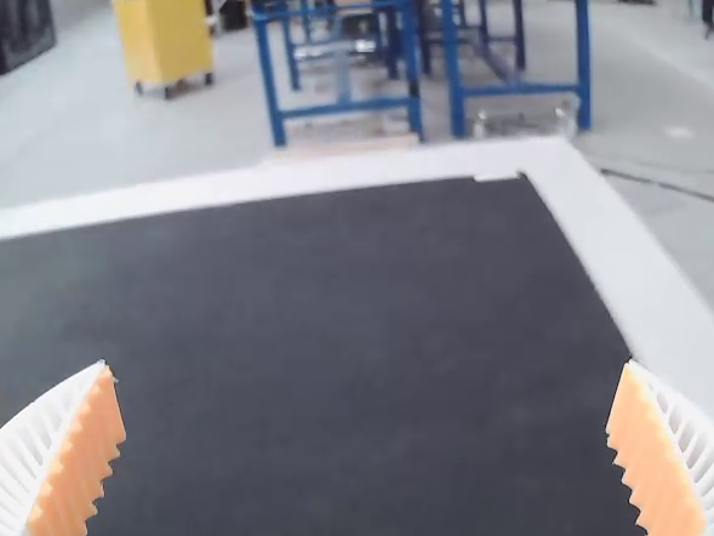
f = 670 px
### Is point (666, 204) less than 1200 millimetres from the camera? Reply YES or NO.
NO

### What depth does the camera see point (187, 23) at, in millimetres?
The depth is 4174 millimetres.

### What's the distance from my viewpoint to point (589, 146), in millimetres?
About 3025 millimetres from the camera.

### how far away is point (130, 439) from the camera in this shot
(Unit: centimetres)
Roughly 55.8 centimetres from the viewpoint.

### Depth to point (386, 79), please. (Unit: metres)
I'd estimate 4.071 metres.

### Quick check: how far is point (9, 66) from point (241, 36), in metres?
Straight line: 2.713 metres.

